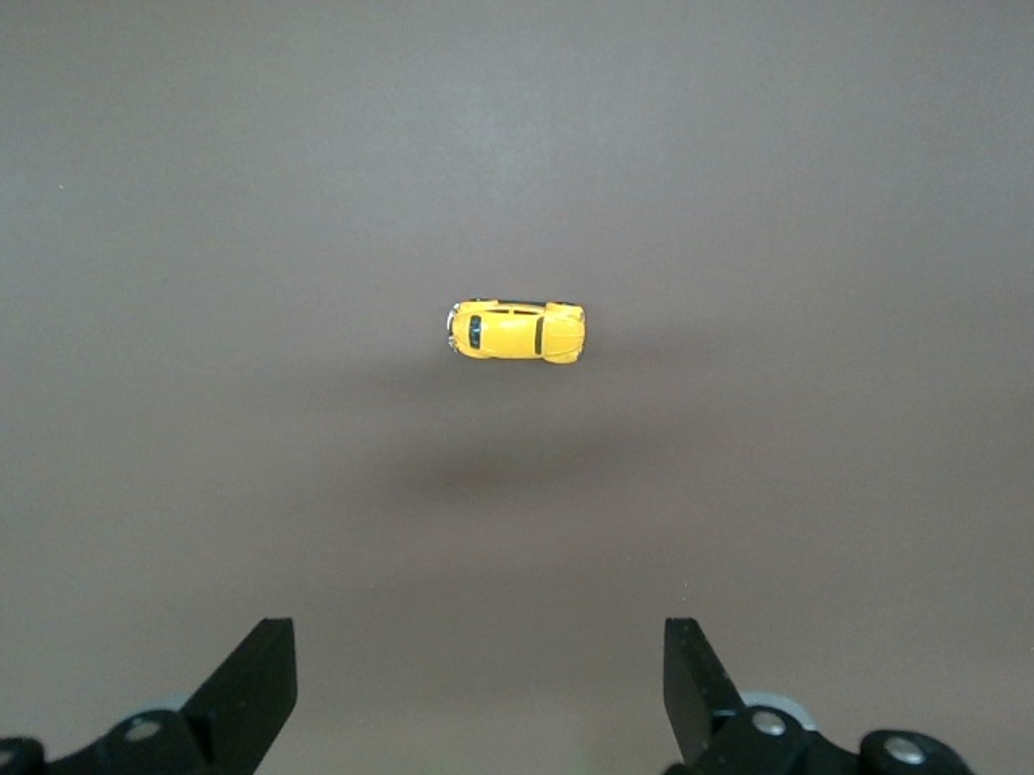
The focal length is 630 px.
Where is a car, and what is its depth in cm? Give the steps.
Position in the image: (514, 331)
Edge pixels: (447, 327), (584, 334)
Span in pixels = sqrt((584 - 447)^2 + (334 - 327)^2) = 137 px
Actual span: about 11.0 cm
Depth = focal length * actual span / span in pixels = 630 * 11.0 / 137 = 50.6 cm
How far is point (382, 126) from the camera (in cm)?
47.6
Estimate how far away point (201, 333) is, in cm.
51.2
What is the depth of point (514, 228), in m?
0.50
